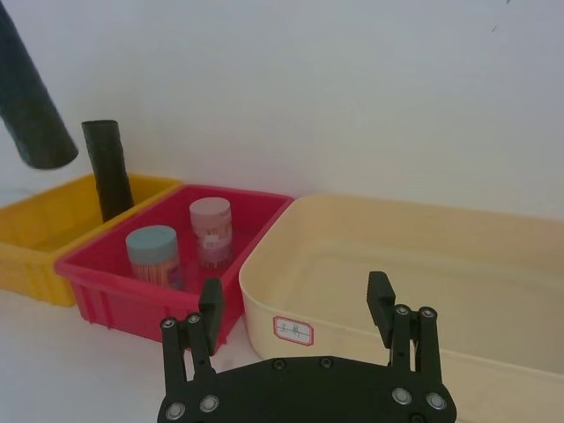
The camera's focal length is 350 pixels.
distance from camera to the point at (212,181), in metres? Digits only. 0.53
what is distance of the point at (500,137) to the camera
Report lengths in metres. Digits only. 0.38
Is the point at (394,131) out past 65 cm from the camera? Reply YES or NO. NO
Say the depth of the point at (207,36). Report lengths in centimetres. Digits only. 44
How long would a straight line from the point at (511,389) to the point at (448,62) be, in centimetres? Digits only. 31
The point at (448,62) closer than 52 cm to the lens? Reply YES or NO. YES
